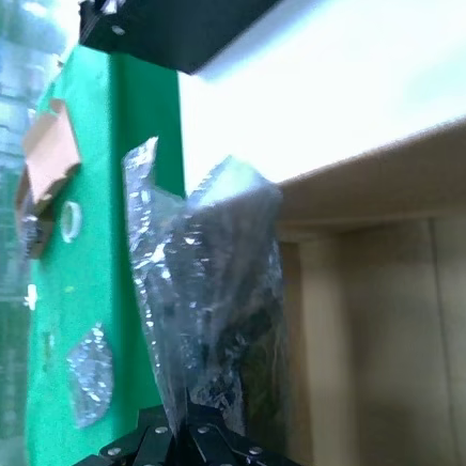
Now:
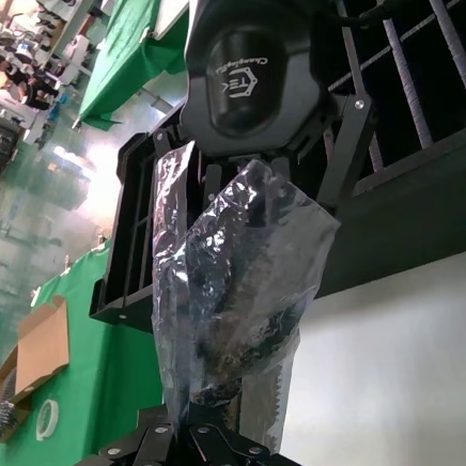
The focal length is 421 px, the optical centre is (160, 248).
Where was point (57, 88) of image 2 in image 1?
out of view
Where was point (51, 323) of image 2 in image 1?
[55, 131]
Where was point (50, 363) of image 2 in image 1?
[62, 167]
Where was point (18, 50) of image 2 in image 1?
out of view
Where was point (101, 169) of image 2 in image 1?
out of view
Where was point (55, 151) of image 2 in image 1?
out of view
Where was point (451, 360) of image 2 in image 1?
out of view
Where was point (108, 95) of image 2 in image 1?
out of view
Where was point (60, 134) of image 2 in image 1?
out of view
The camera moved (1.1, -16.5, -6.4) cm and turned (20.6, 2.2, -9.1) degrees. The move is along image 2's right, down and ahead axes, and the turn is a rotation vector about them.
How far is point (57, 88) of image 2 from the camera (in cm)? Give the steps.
Same point in image 1: out of view, so can't triangulate
Estimated depth ≈ 585.9 cm
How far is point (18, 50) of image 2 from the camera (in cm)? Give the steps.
Same point in image 1: out of view, so can't triangulate
Estimated depth ≈ 531.1 cm
